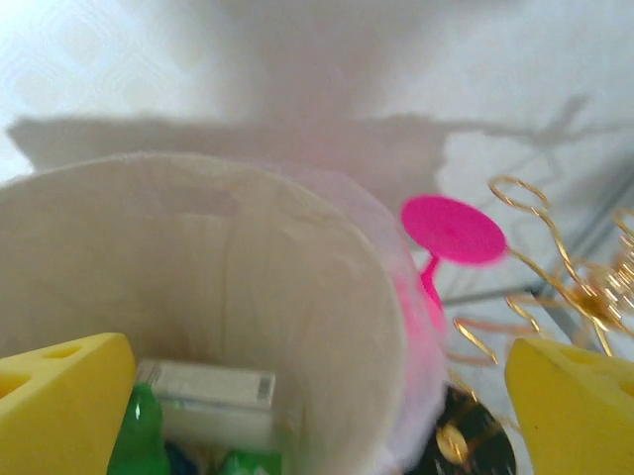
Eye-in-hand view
Tell me whether the white-labelled bottle seen at (206, 386) is closer to the camera than the spot at (389, 240). (yes/no)

no

Give an estimate of the distance between the bin seen at (227, 268) and the spot at (541, 24). [centimetres]

The direct distance between the bin seen at (227, 268) and the spot at (541, 24) works out to 35.4 centimetres.

What depth would a depth sensor at the camera report for the bin seen at (227, 268)? [centimetres]

In camera coordinates, the bin seen at (227, 268) has a depth of 36.0 centimetres.

